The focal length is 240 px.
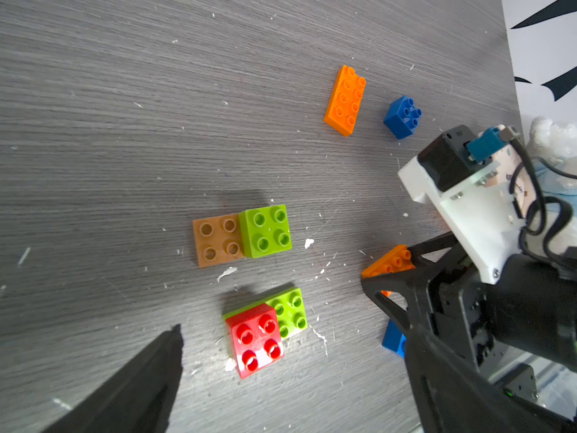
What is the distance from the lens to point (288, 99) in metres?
0.226

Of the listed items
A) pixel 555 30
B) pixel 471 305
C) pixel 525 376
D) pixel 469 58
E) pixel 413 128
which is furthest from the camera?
pixel 555 30

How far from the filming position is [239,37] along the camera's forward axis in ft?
0.681

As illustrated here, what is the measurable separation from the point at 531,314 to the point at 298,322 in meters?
0.145

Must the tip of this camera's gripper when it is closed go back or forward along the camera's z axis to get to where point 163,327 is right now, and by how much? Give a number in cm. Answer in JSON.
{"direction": "forward", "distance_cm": 6.6}

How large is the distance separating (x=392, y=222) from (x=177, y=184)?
0.225m

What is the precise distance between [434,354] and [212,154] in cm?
17.6

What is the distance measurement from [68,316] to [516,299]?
262 mm

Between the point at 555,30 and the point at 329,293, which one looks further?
the point at 555,30

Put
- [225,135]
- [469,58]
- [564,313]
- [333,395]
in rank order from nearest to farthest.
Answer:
[564,313] < [225,135] < [333,395] < [469,58]

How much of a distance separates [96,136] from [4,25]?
72 millimetres

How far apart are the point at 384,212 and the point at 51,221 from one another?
280 millimetres

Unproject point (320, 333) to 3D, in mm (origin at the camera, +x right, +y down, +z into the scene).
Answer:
(29, 97, 219)

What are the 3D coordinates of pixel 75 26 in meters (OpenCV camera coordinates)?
(-0.139, -0.116, 0.154)

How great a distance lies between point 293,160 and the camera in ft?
0.729

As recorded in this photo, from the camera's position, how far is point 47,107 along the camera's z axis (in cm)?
14.4

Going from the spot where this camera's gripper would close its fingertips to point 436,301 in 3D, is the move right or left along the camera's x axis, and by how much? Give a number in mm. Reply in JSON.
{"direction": "right", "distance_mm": 102}

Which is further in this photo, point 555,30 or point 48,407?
point 555,30

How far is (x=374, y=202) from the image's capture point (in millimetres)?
265

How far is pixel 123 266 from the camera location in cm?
15.5

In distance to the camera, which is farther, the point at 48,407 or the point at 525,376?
the point at 525,376

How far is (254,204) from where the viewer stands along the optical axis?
7.90 inches

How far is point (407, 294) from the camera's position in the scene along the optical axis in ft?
0.595

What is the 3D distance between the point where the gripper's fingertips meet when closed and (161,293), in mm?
109

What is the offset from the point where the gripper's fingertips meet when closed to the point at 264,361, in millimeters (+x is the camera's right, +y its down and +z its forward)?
(-17, 46, 73)

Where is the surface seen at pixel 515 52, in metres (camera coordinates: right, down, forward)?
(0.513, -0.347, 0.532)

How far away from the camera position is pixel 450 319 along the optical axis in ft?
0.518
